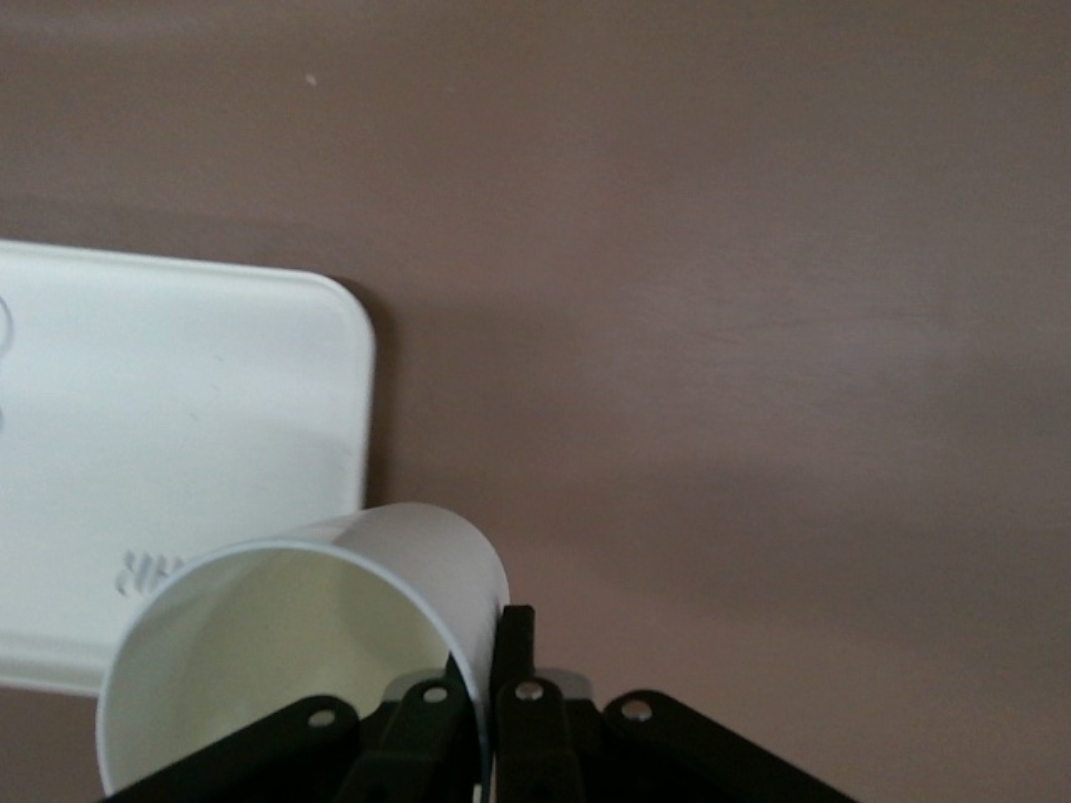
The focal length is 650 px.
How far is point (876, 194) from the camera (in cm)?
29.2
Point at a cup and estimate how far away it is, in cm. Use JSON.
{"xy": [340, 606], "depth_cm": 20.0}
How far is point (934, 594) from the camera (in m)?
0.311
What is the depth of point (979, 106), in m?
0.285
